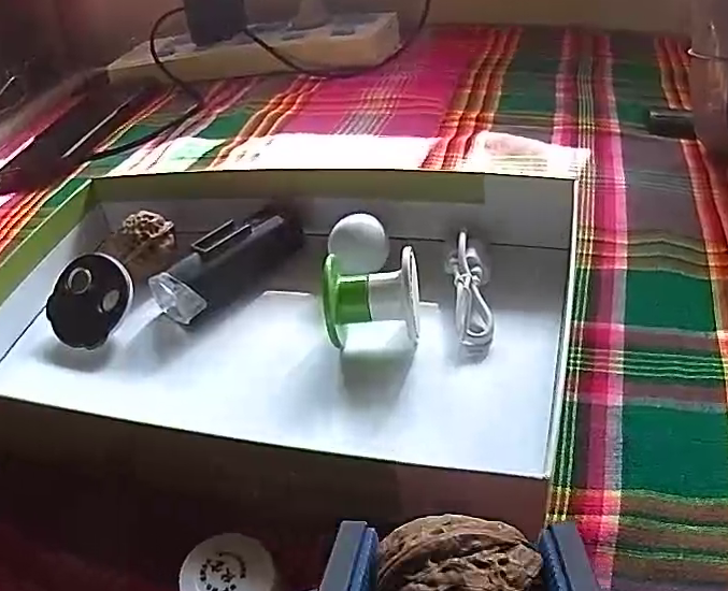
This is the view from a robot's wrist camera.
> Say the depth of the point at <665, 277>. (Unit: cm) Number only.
25.4
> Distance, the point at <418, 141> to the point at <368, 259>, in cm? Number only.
13.5
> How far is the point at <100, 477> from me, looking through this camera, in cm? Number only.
21.1
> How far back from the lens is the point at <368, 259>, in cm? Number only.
26.6
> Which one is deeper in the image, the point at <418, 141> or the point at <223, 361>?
point at <418, 141>
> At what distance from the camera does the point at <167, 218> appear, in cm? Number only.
32.7
